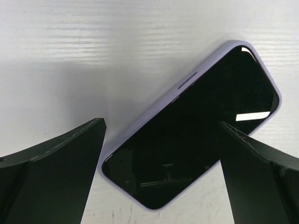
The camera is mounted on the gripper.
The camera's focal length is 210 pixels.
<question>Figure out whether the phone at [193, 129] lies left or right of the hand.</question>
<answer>right</answer>
